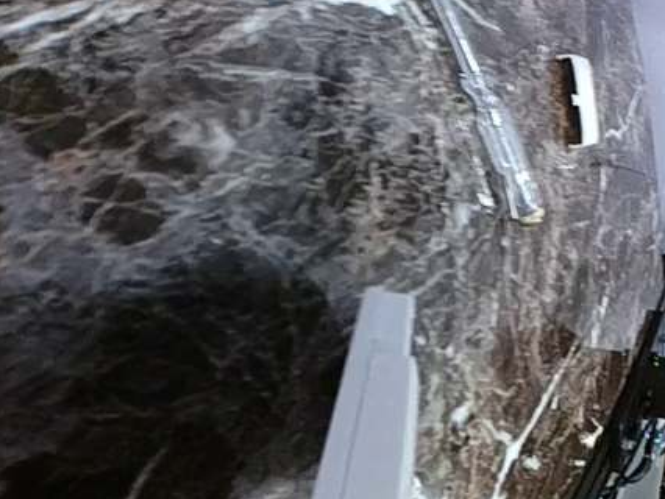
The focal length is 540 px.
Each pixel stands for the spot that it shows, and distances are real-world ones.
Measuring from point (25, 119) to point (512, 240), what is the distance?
0.204m

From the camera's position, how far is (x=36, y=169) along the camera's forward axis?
0.305 feet

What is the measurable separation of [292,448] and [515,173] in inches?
5.72

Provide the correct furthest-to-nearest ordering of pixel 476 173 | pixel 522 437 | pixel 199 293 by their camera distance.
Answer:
pixel 522 437 > pixel 476 173 > pixel 199 293

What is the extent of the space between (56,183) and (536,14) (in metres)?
0.261

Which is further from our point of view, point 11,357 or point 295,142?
point 295,142

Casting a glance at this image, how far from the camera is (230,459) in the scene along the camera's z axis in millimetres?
127

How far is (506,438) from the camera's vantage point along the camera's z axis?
24.3 cm

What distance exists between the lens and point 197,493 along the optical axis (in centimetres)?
12.0

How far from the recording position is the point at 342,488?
8.0 cm

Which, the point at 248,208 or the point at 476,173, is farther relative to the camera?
the point at 476,173

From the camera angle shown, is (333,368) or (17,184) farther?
(333,368)

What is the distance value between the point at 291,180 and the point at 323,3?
55mm

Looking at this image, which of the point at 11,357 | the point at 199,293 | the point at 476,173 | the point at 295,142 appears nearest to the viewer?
the point at 11,357

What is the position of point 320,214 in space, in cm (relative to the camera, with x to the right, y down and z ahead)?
(-0.3, -1.0, 14.8)

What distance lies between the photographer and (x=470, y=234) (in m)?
0.207

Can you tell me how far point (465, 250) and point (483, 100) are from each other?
6.1 centimetres

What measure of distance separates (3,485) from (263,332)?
0.073 m

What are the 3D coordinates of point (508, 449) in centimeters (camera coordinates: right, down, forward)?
(8.8, 9.9, 24.5)

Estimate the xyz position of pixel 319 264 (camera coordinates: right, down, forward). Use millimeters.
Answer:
(-4, 4, 148)

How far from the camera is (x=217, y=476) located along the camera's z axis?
0.125 meters

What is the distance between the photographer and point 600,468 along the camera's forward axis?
39.2 centimetres

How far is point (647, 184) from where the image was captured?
46.4 cm
